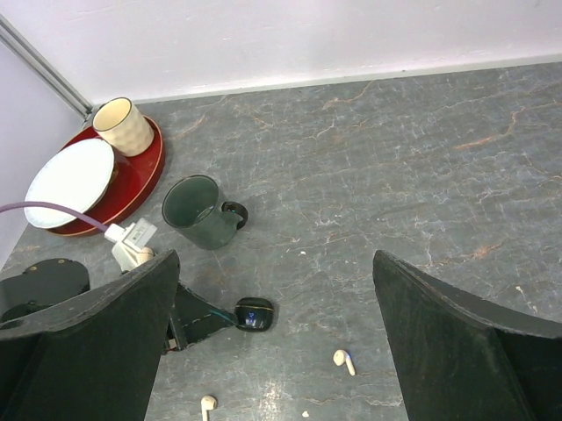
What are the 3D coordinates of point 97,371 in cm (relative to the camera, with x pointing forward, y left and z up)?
(8.3, 4.4, -3.9)

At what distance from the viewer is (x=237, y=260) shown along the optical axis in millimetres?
522

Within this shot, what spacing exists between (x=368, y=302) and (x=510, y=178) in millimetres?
259

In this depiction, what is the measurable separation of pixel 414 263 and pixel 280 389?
9.09 inches

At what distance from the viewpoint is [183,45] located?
0.684 metres

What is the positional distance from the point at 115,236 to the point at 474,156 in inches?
19.47

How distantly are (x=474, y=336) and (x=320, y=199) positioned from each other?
464 mm

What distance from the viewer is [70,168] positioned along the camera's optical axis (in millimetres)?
710

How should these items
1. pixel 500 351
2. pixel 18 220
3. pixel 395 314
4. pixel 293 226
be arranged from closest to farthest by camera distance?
pixel 500 351, pixel 395 314, pixel 293 226, pixel 18 220

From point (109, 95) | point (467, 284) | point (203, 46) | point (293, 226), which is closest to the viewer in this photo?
point (467, 284)

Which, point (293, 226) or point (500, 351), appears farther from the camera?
point (293, 226)

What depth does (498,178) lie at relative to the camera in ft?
1.535

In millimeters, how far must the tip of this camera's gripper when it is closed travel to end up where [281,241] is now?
369

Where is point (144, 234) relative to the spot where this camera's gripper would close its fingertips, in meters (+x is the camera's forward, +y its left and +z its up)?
(0.248, 0.155, -0.007)

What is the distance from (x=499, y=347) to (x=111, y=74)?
2.997 feet

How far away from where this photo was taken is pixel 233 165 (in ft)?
2.041

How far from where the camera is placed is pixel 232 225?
52.1 cm

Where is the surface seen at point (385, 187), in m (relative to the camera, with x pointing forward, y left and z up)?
(0.512, -0.158, 0.036)

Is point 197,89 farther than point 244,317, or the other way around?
point 197,89

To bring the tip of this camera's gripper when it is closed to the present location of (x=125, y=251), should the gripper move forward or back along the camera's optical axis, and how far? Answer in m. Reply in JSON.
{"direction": "forward", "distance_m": 0.232}

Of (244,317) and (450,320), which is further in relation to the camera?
(244,317)

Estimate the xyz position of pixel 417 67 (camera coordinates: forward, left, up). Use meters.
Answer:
(0.618, -0.251, 0.260)

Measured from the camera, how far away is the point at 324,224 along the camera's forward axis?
1.674 ft

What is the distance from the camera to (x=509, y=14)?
0.521 m

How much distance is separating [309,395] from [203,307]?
16.3 centimetres

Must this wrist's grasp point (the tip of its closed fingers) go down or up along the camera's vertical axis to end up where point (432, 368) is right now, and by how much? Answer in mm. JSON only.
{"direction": "down", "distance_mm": 22}

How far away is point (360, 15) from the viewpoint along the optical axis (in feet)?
1.856
